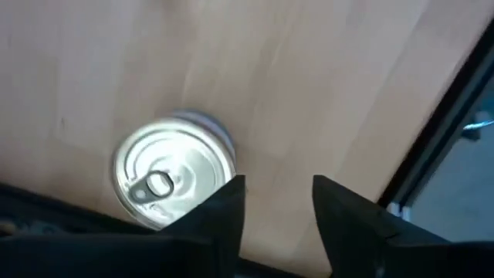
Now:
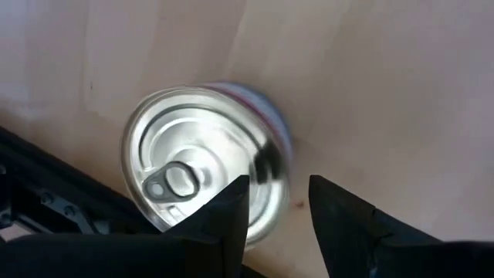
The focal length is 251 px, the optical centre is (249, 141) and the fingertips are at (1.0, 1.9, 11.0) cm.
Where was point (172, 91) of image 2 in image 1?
[152, 123]
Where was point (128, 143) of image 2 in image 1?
[115, 163]
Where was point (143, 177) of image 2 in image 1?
[129, 187]
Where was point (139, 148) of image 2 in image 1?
[124, 165]
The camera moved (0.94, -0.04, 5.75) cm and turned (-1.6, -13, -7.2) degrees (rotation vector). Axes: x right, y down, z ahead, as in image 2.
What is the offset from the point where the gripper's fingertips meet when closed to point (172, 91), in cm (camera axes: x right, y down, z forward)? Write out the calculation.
Same point in image 1: (152, 123)
Lens distortion: small
Without the rotation = (152, 123) rotated by (1.6, 13, 7.2) degrees = (216, 109)
Shift in x = 216 - 172 = 44 px
Pixels from centre = 216 - 249 = -33 px
Depth = (focal length * move right - pixels from centre * move ahead) / shift = (251 * 0.94 - (-33) * 5.75) / 44 = (235.94 - (-189.75)) / 44 = 425.69 / 44 = 9.7 cm
Right of the camera = (x - centre x) * depth / focal length = (172 - 249) * 9.7 / 251 = -3.0 cm
Down from the camera = (y - centre y) * depth / focal length = (91 - 141) * 9.7 / 251 = -1.9 cm
Offset = (right, down, depth) - fingertips = (-3.0, -1.9, 9.7) - (1.0, 1.9, 11.0) = (-4.0, -3.8, -1.3) cm
Is that point where the fingertips would close? no
